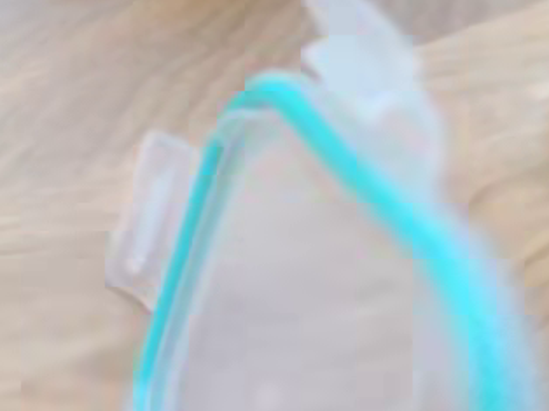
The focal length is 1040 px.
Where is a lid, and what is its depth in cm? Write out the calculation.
Pixel: (336, 334)
Edge pixels: (109, 269), (464, 227)
Span in the image = √((464 - 109)² + (269 - 227)²) = 357 px
Real span ≈ 10.8 cm
Depth = focal length · real span / span in the image = 1040 · 10.8 / 357 = 31.5 cm
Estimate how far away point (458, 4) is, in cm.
35.1
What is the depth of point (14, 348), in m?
0.30
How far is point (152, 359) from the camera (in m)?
0.30
